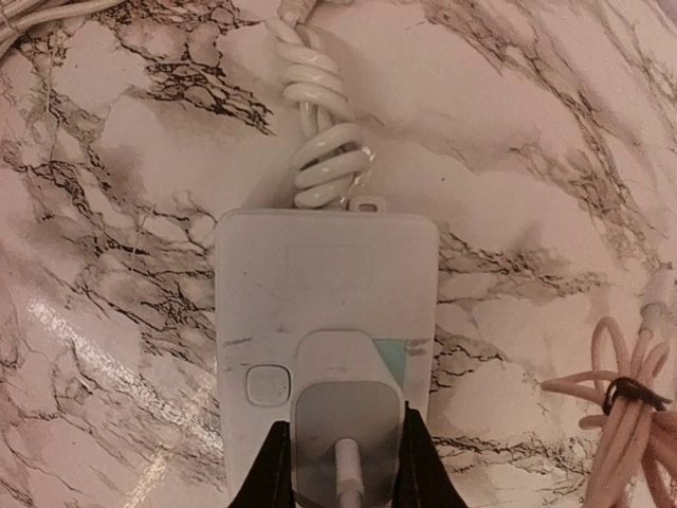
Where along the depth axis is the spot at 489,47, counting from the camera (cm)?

Its depth is about 15.8 cm.

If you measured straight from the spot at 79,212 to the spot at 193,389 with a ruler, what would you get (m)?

Straight line: 0.096 m.

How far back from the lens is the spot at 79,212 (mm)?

About 140 mm from the camera.

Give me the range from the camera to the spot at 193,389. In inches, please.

About 5.8 in from the camera.

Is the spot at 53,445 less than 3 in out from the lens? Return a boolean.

False

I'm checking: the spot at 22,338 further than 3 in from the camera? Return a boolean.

True

